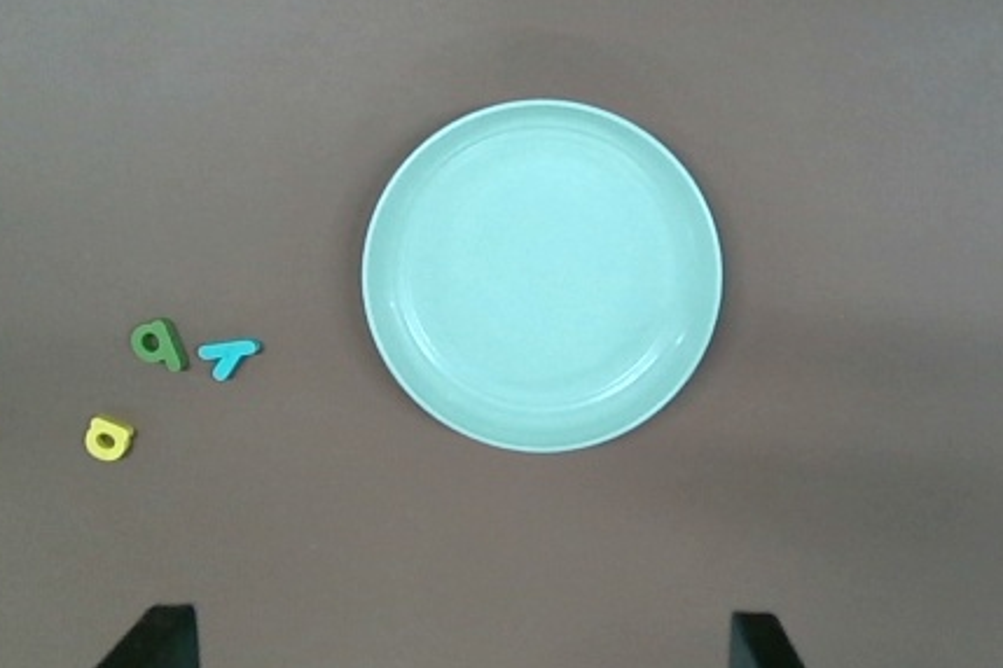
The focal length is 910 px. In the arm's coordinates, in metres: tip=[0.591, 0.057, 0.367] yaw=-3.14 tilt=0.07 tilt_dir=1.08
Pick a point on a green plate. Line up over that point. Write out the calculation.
Green plate: pixel (543, 274)
Where the gripper would land: (528, 292)
Gap right in the picture ≈ 0.008 m
Gap up in the picture ≈ 0.010 m
Picture right, in the arm's axes = (cos(yaw), sin(yaw)) = (cos(-3.14), sin(-3.14)) = (-1.000, -0.002)
Picture up, in the arm's axes = (-sin(yaw), cos(yaw)) = (0.002, -1.000)
Move = gap right · picture right + gap up · picture up = 0.008 · (-1.000, -0.002) + 0.010 · (0.002, -1.000) = (-0.008, -0.010) m
Target = tip + move = (0.591, 0.057) + (-0.008, -0.010) = (0.583, 0.047) m
Distance to move = √((-0.008)² + (-0.010)²) = 0.013 m
Lined up to begin with (within 0.02 m)? 0.013 < 0.02, so yes
